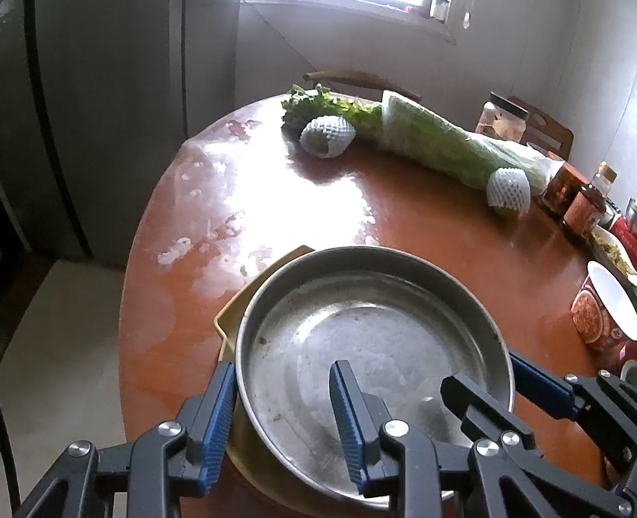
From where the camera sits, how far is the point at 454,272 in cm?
26.7

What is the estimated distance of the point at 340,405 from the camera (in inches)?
3.89

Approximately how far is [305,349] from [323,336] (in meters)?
0.012

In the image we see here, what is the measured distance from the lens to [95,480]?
0.160 ft

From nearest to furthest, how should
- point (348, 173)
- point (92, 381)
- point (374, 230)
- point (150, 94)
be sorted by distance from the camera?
point (374, 230) < point (348, 173) < point (150, 94) < point (92, 381)

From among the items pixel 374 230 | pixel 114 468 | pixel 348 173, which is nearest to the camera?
pixel 114 468

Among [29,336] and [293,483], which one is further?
[29,336]

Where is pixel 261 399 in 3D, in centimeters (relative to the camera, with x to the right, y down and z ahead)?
(-2.4, 6.1, 12.4)

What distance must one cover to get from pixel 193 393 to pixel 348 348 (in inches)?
3.47

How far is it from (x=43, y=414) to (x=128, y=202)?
0.780m

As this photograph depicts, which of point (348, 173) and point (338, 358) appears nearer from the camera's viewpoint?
point (338, 358)

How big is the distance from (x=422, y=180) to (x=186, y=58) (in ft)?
2.301

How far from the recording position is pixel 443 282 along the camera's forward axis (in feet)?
0.559

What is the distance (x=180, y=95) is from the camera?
0.694m

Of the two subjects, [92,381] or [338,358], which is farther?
[92,381]

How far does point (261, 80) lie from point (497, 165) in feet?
3.758

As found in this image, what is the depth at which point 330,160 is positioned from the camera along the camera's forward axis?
373mm

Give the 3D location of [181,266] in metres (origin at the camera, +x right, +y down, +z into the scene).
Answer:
(-0.099, 0.004, 0.212)

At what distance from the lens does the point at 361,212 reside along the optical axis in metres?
0.302

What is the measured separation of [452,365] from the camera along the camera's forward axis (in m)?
0.153

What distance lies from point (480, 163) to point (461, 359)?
1.037 feet

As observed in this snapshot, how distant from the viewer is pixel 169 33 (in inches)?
20.63

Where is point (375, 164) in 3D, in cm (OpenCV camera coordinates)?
(7.6, -12.3, 38.8)
